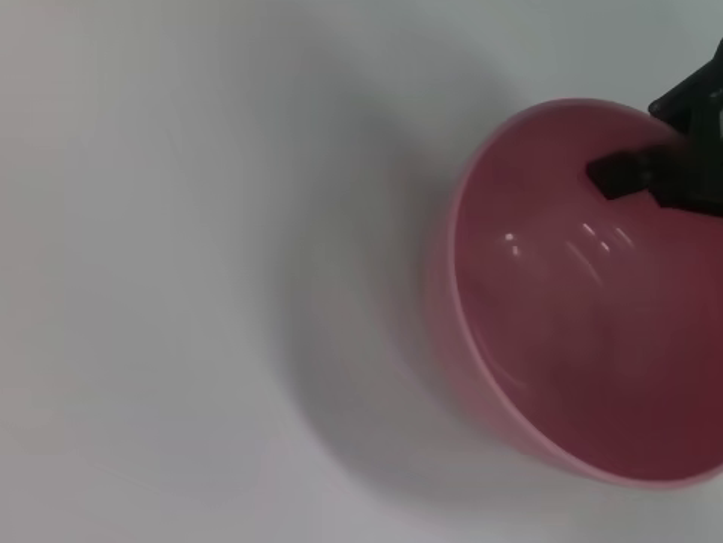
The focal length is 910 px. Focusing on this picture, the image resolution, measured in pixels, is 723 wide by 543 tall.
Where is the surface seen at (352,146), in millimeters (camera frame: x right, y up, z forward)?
(-4, 51, 375)

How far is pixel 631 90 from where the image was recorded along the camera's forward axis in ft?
1.430

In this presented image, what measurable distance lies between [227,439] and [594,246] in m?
0.172

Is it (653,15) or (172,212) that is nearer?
(172,212)

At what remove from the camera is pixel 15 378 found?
31.8 cm

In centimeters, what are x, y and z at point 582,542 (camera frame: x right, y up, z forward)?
(9.0, -11.0, 37.9)

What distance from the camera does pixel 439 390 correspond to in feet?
1.218

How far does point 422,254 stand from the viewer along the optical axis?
381 millimetres

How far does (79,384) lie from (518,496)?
178 millimetres

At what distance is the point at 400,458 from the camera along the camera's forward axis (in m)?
0.360

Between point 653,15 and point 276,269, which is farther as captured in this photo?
point 653,15

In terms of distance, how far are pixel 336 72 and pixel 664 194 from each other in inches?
5.49

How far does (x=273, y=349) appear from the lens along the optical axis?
0.350m

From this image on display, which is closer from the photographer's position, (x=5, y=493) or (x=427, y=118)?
(x=5, y=493)

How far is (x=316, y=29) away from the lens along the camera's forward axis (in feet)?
1.239

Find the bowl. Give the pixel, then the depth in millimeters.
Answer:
(620, 345), 386 millimeters

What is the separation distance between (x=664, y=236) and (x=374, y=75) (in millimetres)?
137

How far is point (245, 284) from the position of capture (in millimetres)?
350
